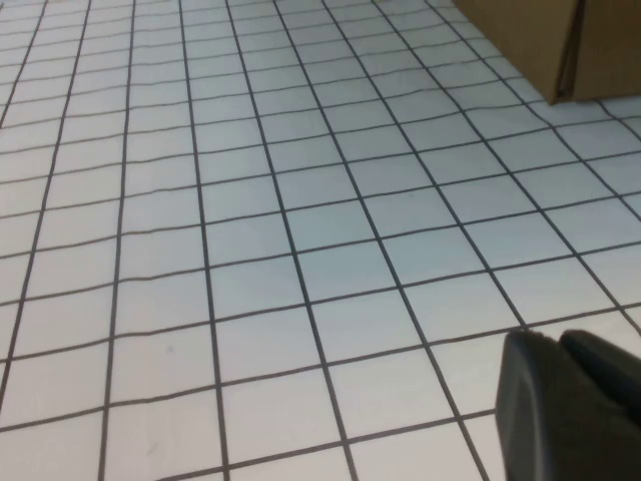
Operator: From the camera, how far is the spot at pixel <482, 441>? Measure in centimetres.
Robot: 10.2 cm
Operator: From this vantage point, how far off is the spot at pixel <367, 229>? Measure in centimetres.
Robot: 33.7 cm
Operator: Find which of the spot at pixel <52, 45> and the spot at pixel <334, 391> lies farther from the camera.
Robot: The spot at pixel <52, 45>
Operator: If you measured straight from the spot at pixel <301, 304> to the spot at pixel <183, 382> with a ruler, what would you get? Measure in centimetres.
Robot: 6.7 cm
Operator: How far does the camera sit from the spot at pixel <52, 399>? Measure in centimetres.
Robot: 26.3 cm
